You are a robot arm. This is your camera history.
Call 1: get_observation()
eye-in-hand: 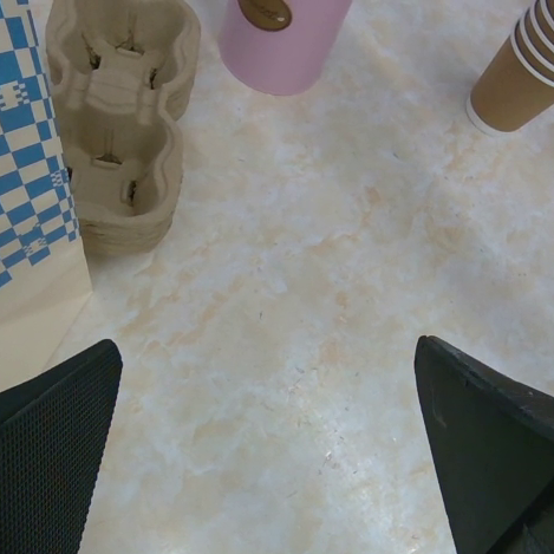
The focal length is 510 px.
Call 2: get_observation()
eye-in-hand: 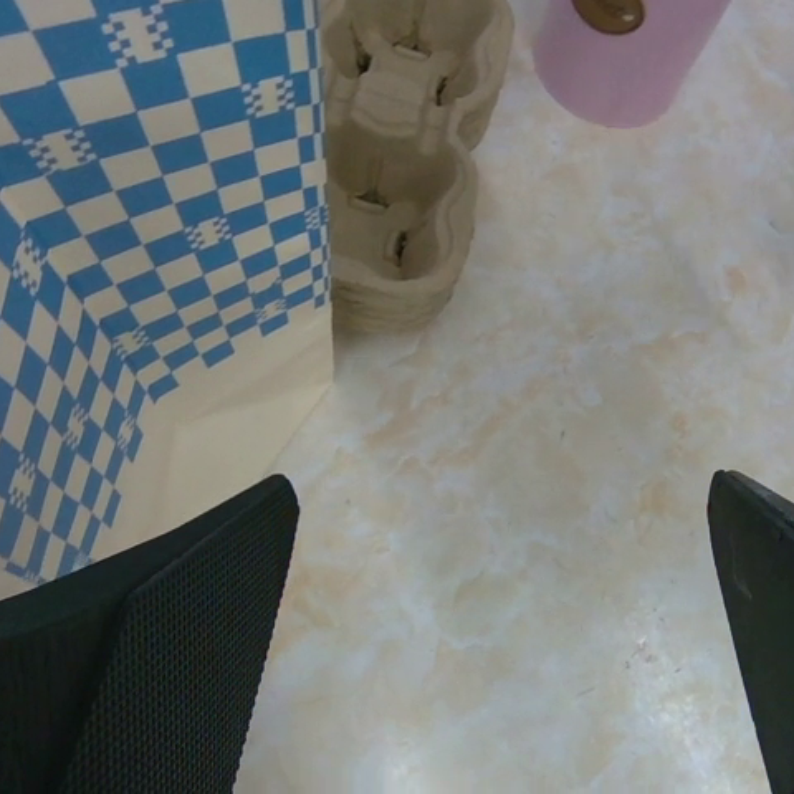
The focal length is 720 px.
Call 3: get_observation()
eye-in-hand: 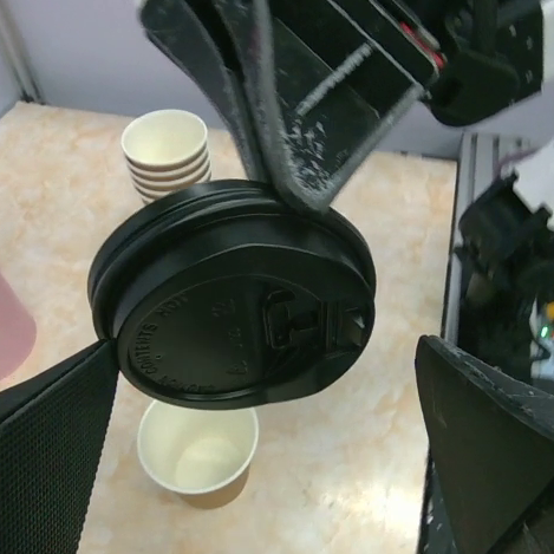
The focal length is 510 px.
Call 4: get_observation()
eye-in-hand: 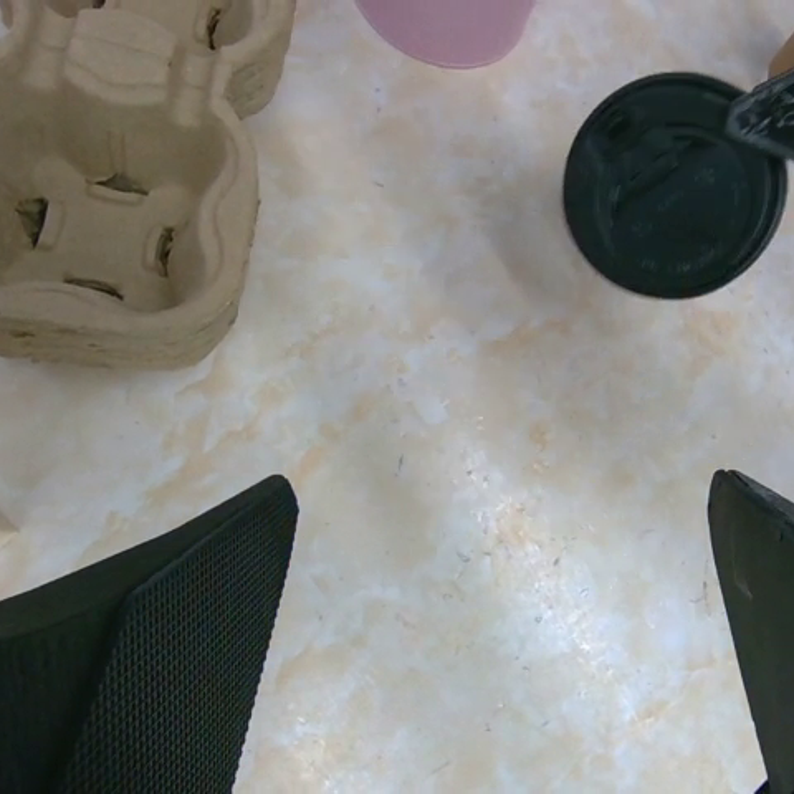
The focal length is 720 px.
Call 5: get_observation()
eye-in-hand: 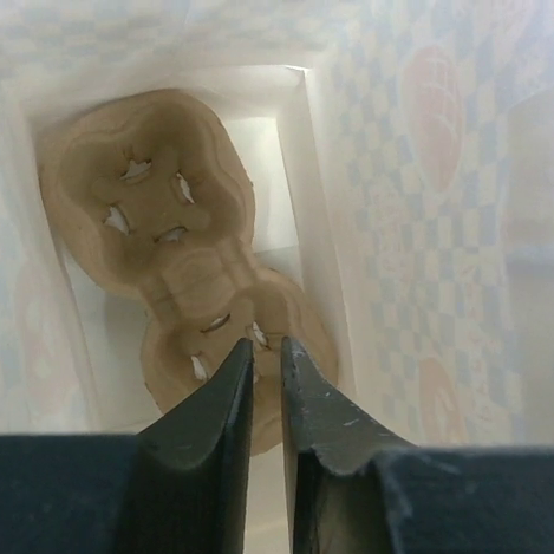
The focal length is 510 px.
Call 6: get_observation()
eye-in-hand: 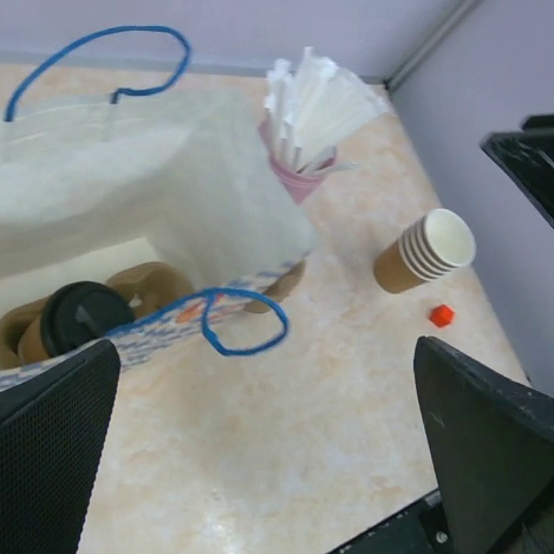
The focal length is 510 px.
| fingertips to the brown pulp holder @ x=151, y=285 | 43.6 centimetres. |
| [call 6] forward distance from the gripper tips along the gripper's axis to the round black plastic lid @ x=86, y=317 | 18.1 centimetres. |
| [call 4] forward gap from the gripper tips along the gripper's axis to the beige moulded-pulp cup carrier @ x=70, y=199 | 15.2 centimetres. |
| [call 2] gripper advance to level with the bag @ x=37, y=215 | 5.9 centimetres. |
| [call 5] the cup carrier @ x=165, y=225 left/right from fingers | 6.1 centimetres left. |
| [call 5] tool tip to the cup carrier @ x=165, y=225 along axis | 14.5 centimetres. |
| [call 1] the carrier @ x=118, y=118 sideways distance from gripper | 10.2 centimetres left. |
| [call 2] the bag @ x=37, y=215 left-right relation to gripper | Left. |
